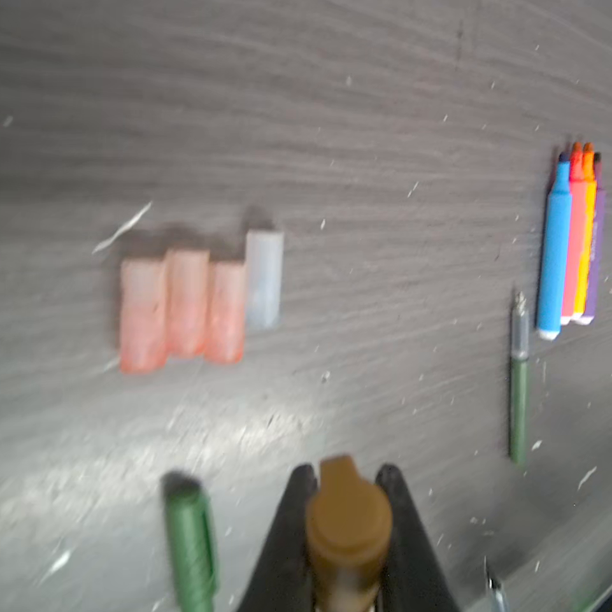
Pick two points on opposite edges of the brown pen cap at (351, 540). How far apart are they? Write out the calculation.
Real size ≈ 1.2 cm
Endpoints: (307, 540), (389, 540)
Apparent size = 389 - 307 = 82 px
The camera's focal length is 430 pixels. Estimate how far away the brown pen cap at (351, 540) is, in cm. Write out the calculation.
Depth = focal length * real size / apparent size = 430 * 1.2 / 82 = 6.3 cm
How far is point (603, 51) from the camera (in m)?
0.322
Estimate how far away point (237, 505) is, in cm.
19.3
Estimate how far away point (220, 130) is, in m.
0.168
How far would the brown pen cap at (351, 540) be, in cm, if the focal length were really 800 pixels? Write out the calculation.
Depth = focal length * real size / apparent size = 800 * 1.2 / 82 = 11.7 cm
